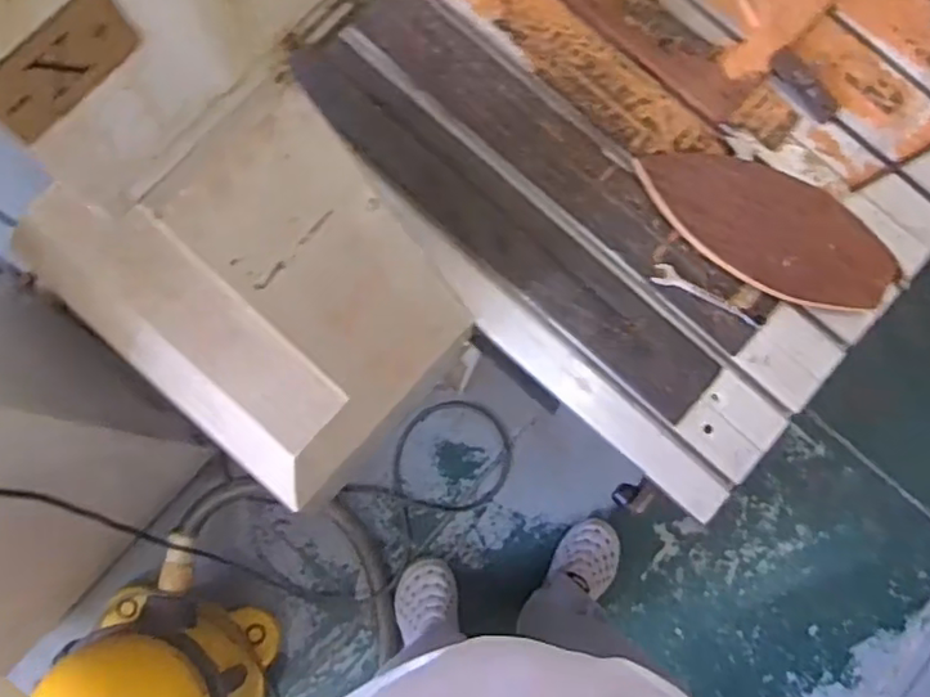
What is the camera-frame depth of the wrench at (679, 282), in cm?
80.1
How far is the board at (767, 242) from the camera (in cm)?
79.8
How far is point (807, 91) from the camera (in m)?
0.83
